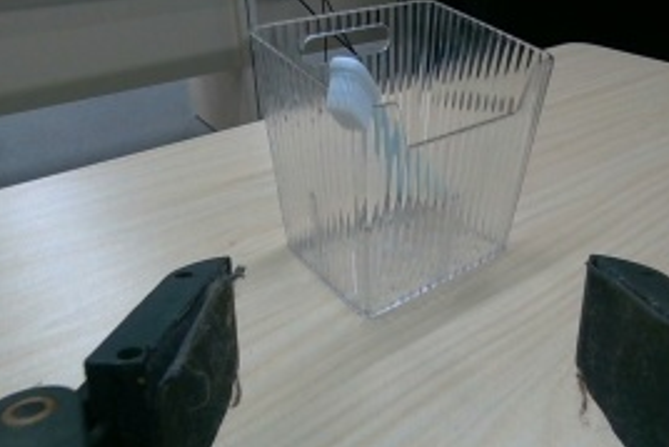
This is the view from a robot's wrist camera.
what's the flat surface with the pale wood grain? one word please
table

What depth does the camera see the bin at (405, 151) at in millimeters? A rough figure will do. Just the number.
211

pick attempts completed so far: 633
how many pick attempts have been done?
633 pick attempts have been completed so far.

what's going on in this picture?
a clear ribbed plastic bin with a white and pale blue item in it sits on a light wood-look table, with two dark gripper fingers in front.

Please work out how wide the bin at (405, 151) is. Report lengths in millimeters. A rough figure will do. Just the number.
126

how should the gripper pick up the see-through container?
gently, by its rim

